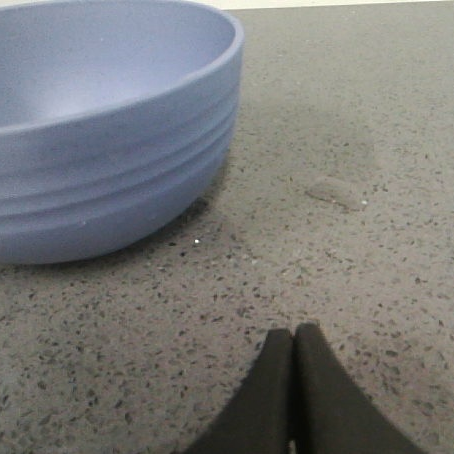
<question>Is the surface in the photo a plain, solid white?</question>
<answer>No, it is grey-brown with speckles.</answer>
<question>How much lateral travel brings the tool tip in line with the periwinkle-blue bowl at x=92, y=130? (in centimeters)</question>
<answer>Left: 5.4 cm.</answer>
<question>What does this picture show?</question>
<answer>A blue ridged bowl sits on a speckled grey-brown surface, with the dark tips of a gripper at the bottom edge.</answer>
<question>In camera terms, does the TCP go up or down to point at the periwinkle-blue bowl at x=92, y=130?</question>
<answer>Up.</answer>
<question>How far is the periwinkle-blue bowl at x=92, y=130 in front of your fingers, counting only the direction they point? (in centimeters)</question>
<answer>3.2 cm.</answer>
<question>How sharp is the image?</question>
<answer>Somewhat soft and grainy</answer>
